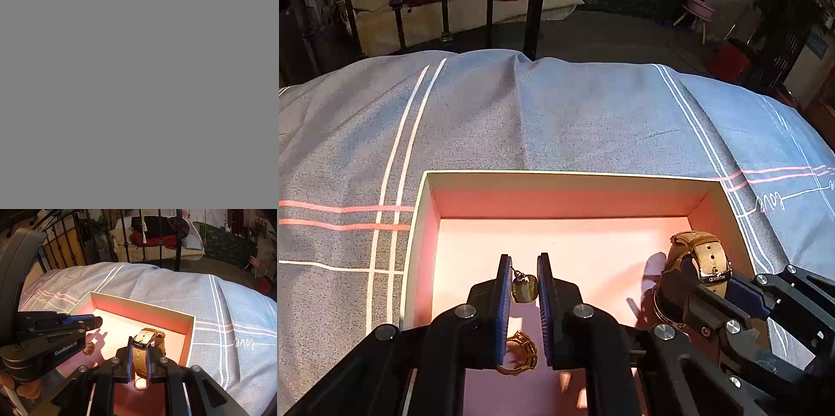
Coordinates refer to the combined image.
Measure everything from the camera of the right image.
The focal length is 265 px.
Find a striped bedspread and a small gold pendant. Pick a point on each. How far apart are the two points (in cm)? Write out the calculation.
Striped bedspread: pixel (312, 171), depth ≈ 15.5 cm
Small gold pendant: pixel (525, 288), depth ≈ 11.8 cm
Offset across the image ≈ 17.8 cm
Depth offset = 15.5 - 11.8 = 3.7 cm
Straight-line distance = √(offset across the image² + depth offset²) = √(17.8² + 3.7²) = 18.2 cm
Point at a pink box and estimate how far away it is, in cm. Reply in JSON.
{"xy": [704, 201], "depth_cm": 16.6}
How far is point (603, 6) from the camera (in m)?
1.792
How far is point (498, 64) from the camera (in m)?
0.266
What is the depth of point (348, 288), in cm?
13.0
